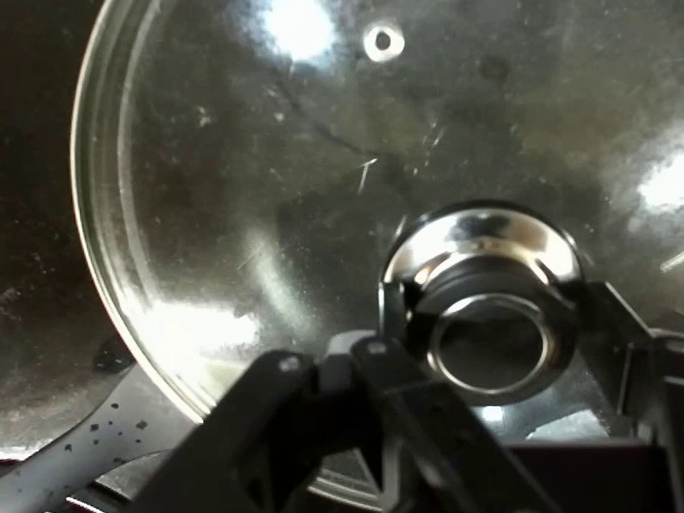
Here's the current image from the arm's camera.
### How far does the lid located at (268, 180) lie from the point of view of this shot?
approx. 25.1 centimetres

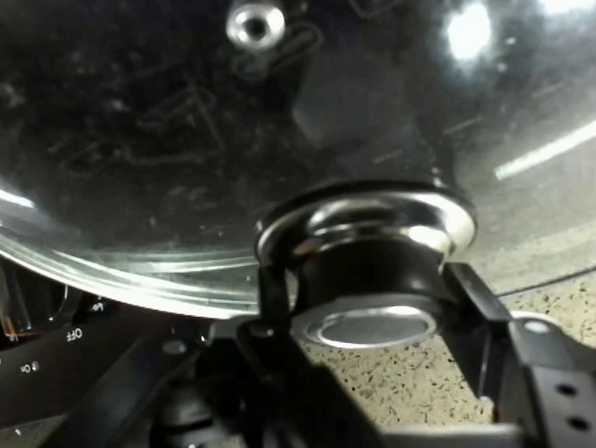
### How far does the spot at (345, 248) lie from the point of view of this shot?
approx. 15.1 centimetres

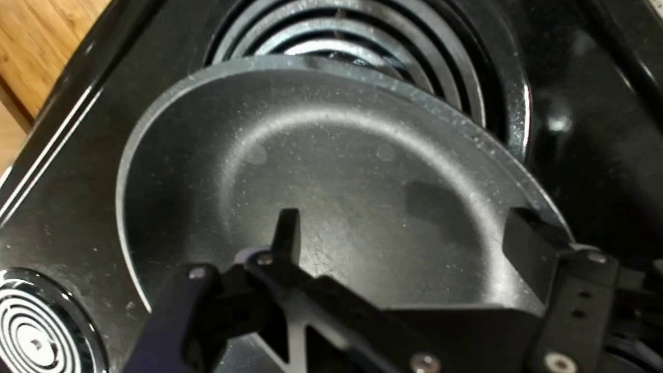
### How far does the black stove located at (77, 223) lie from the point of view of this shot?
approx. 37.0 centimetres

